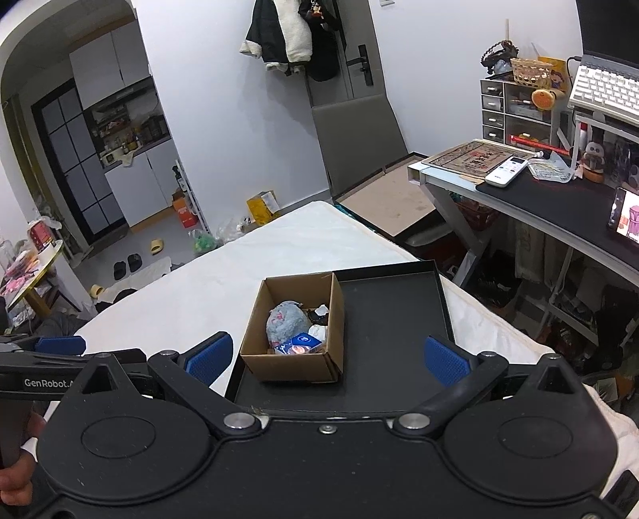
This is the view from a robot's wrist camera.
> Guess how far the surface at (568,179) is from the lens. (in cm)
44.6cm
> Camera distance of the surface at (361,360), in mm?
523mm
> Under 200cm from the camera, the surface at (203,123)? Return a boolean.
true
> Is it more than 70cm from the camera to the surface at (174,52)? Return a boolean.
true
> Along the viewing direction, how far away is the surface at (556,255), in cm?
63.7cm
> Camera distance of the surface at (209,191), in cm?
171.4cm
